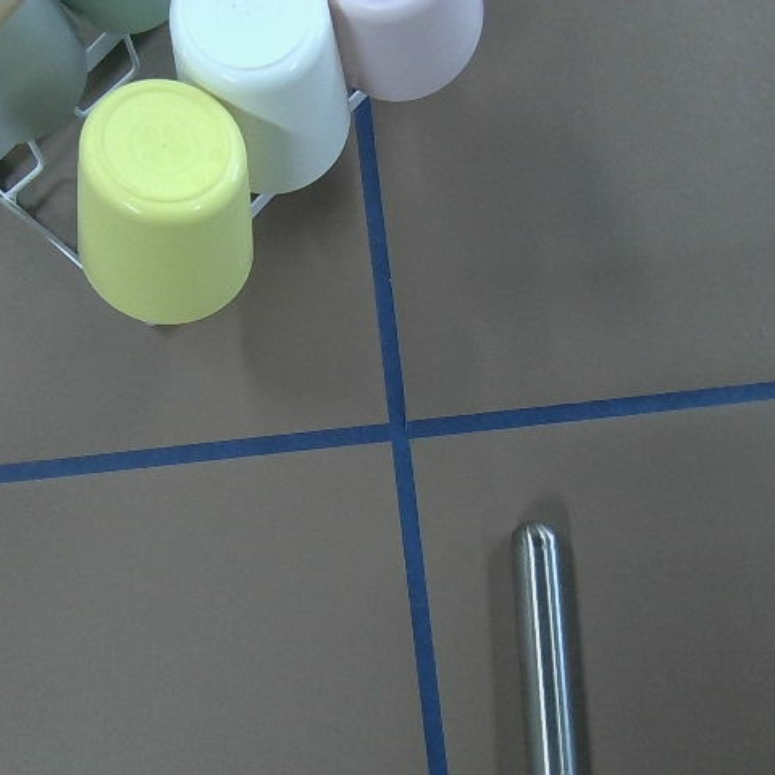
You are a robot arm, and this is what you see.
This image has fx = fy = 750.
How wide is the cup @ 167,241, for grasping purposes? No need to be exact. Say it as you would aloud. Six centimetres.
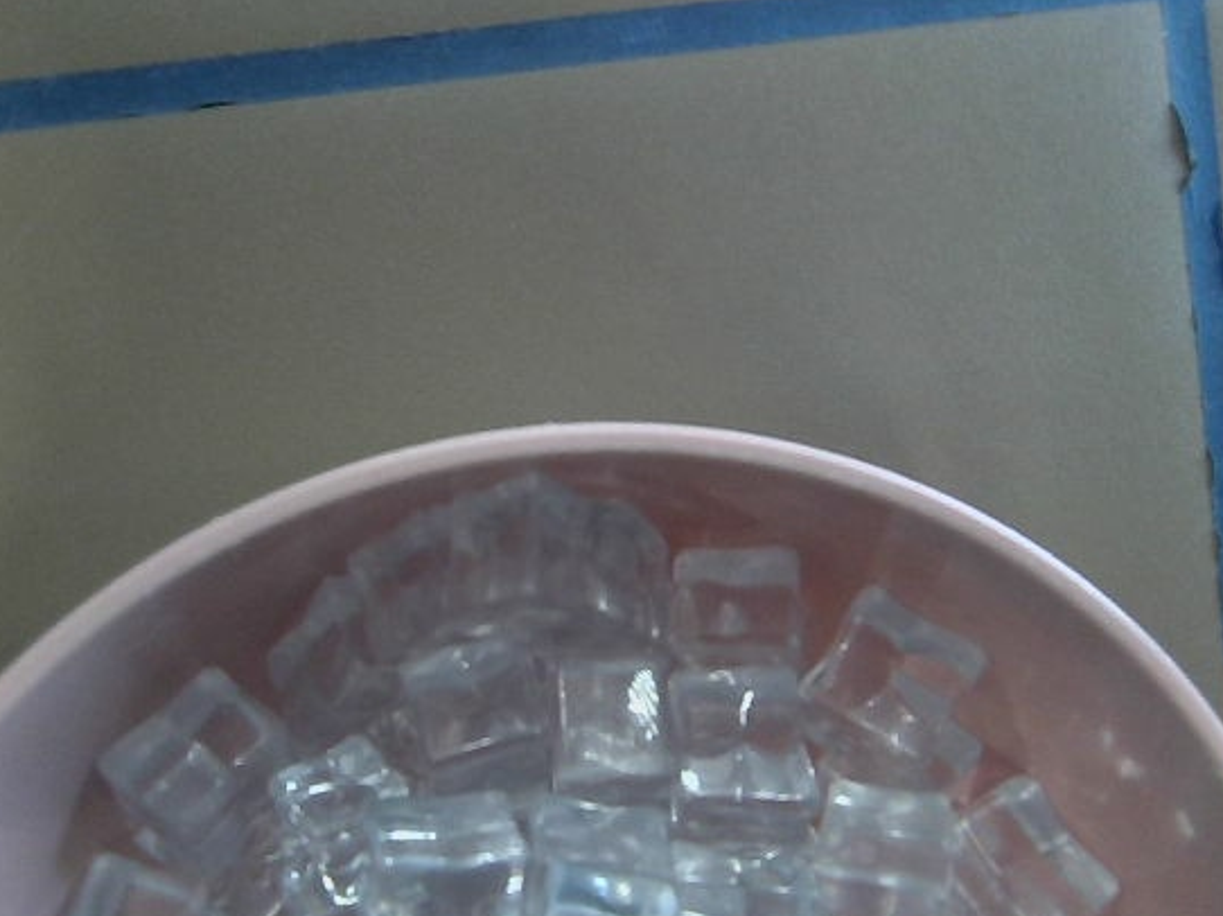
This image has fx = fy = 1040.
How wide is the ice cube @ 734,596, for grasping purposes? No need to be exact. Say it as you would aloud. Two centimetres.
